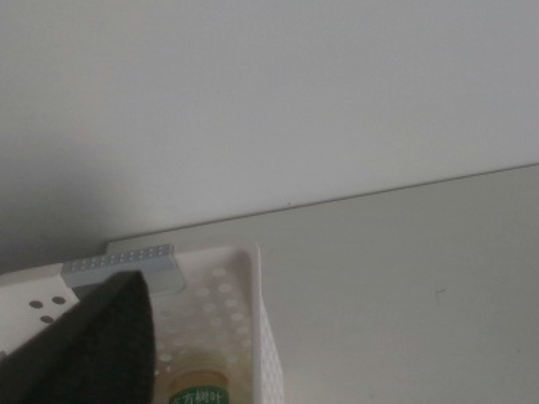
- how far should the hand go to the side and up or down to be in front of the yellow-liquid bottle seen at (200,381)
I need it in m.
- 0.101 metres left, 0.257 metres down.
